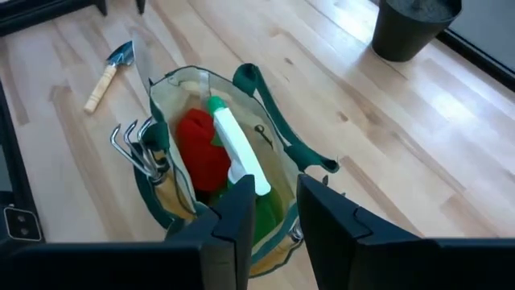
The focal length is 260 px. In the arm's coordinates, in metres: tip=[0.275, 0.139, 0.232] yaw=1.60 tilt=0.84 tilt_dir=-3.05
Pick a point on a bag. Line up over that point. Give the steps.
Bag: pixel (285, 156)
Going straight down, the gripper lands at: (278, 229)
Error right in the picture ≈ 0.008 m
Error up in the picture ≈ 0.064 m
Picture right, in the arm's axes = (cos(yaw), sin(yaw)) = (cos(1.60), sin(1.60)) = (-0.029, 1.000)
Picture up, in the arm's axes = (-sin(yaw), cos(yaw)) = (-1.000, -0.029)
Move = error right × picture right + error up × picture up = 0.008 × (-0.029, 1.000) + 0.064 × (-1.000, -0.029) = (-0.064, 0.006) m
Target = tip + move = (0.275, 0.139) + (-0.064, 0.006) = (0.211, 0.145) m
Distance to move = √((-0.064)² + 0.006²) = 0.064 m
Lined up already (within 0.02 m)? 0.064 ≥ 0.02, so no
